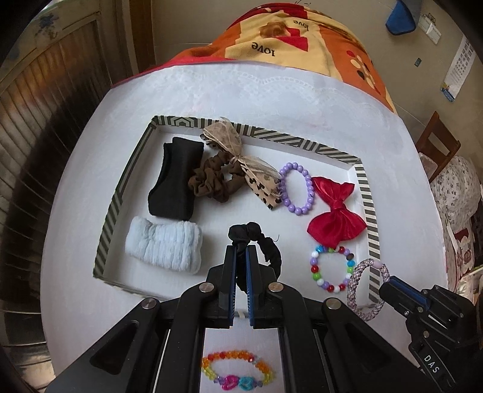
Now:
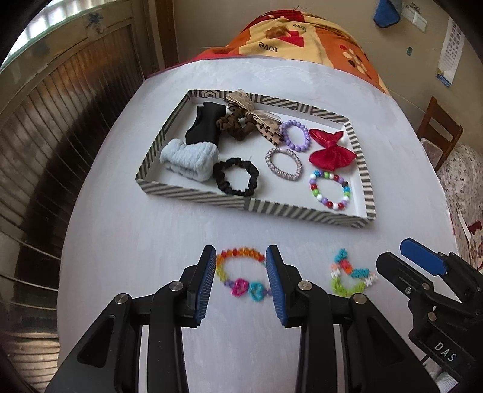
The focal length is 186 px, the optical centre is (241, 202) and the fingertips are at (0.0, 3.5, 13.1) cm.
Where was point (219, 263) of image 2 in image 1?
[206, 365]
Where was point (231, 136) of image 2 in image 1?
[211, 197]
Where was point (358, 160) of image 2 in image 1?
[368, 216]
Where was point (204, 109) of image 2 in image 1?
[173, 149]
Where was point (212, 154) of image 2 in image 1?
[196, 243]
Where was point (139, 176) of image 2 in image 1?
[96, 272]
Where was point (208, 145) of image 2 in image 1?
[187, 229]
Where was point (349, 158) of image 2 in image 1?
[357, 229]
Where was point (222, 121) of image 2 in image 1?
[197, 182]
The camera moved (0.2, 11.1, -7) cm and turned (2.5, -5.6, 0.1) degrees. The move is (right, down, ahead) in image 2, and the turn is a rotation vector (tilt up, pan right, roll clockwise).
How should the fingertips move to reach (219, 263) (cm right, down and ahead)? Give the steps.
In image 1: (206, 365)
Lens distortion: too large to triangulate
Estimated depth: about 20.7 cm
Right of the camera: about -2.6 cm
Down from the camera: about 7.0 cm
Offset = (right, down, depth) - fingertips = (-2.6, 7.0, 20.7) - (0.0, 3.5, 13.1) = (-2.6, 3.5, 7.6) cm
Between the fingers? no
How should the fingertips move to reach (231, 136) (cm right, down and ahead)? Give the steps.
In image 1: (211, 197)
Lens distortion: small
Corrected for the turn = (211, 197) rotated by (-2.5, 5.6, -0.1) degrees = (229, 205)
Shift in y = 205 - 136 = 69 px
Pixels from centre = 205 - 202 = 3 px
Depth = (focal length * move down - pixels from centre * move ahead) / shift = (186 * 11.1 - 3 * (-7)) / 69 = (2064.6 - (-21)) / 69 = 2085.6 / 69 = 30.2 cm
Right of the camera: about -1.7 cm
Down from the camera: about -11.3 cm
Offset = (right, down, depth) - fingertips = (-1.7, -11.3, 30.2) - (0.0, 3.5, 13.1) = (-1.7, -14.8, 17.1) cm
Between the fingers? no
